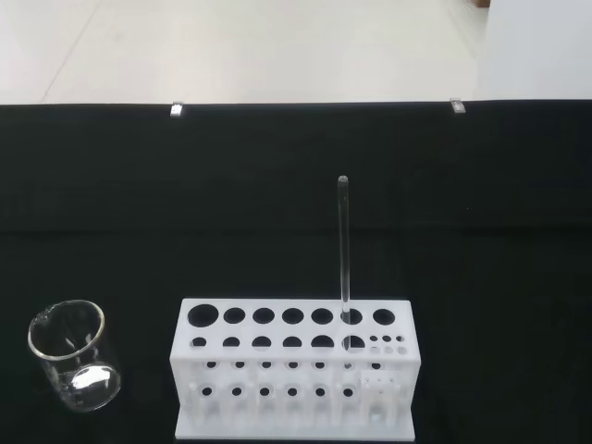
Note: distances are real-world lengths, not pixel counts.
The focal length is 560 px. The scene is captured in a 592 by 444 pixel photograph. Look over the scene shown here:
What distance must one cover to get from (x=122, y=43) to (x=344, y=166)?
2.281 metres

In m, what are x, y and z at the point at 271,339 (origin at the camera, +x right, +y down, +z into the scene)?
(-0.025, 0.110, 0.527)

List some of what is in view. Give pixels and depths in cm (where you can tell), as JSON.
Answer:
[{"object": "beaker", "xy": [76, 369]}, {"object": "rack", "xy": [296, 365], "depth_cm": 53.3}]

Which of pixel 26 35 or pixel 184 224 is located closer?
pixel 184 224

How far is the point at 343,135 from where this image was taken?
0.942 metres

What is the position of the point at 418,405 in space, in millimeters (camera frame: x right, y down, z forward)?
(121, 185, 575)

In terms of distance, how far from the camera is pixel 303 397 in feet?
1.839

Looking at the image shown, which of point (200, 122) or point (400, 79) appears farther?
point (400, 79)

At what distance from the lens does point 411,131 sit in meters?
0.953

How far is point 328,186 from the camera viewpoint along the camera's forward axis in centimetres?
84.0

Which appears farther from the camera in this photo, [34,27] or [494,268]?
[34,27]

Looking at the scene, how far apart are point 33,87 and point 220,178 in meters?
1.993

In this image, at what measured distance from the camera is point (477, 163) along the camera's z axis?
34.89 inches

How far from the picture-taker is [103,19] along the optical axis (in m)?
2.993

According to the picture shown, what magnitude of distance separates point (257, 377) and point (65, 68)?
8.050 ft

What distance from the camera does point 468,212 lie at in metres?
0.798

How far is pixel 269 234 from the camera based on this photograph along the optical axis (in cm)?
76.1

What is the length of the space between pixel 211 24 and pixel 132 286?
254.2 centimetres
